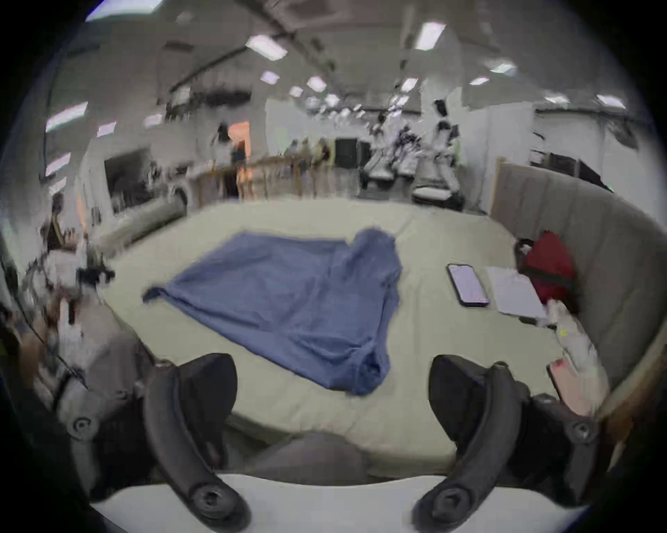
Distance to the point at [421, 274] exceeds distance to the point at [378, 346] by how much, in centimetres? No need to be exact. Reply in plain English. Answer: My estimate is 16 cm.
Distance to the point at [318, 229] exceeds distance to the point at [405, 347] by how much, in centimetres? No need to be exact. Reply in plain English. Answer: My estimate is 45 cm.
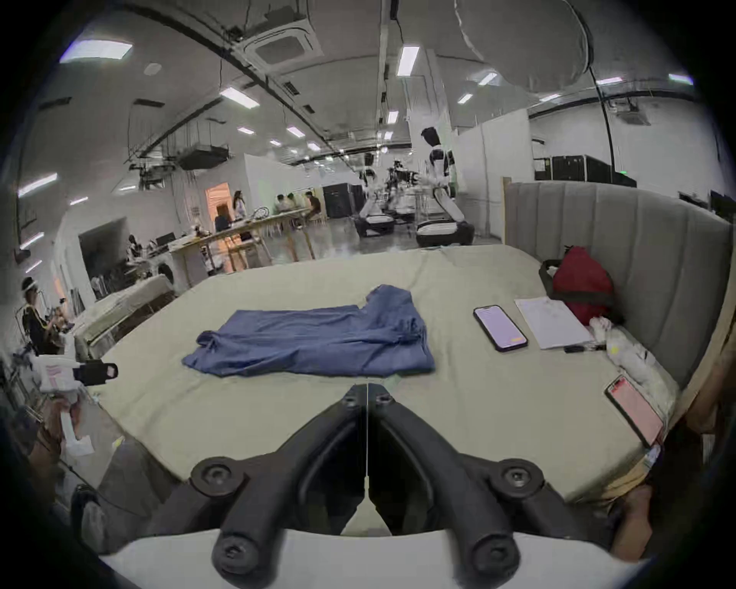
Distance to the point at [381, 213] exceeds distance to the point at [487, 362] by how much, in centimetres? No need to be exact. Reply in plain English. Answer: My estimate is 363 cm.
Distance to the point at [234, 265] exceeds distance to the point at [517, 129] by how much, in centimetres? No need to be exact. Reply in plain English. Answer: My estimate is 174 cm.
